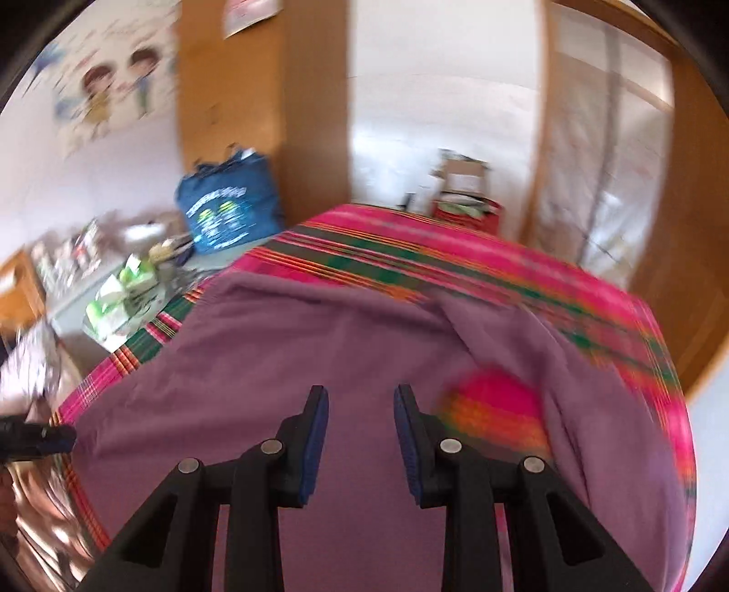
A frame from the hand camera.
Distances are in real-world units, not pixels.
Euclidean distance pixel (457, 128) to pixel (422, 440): 139 cm
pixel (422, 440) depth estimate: 8 cm
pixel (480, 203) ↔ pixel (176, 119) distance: 167 cm
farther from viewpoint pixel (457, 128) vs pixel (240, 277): Pixel (457, 128)
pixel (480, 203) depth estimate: 99 cm
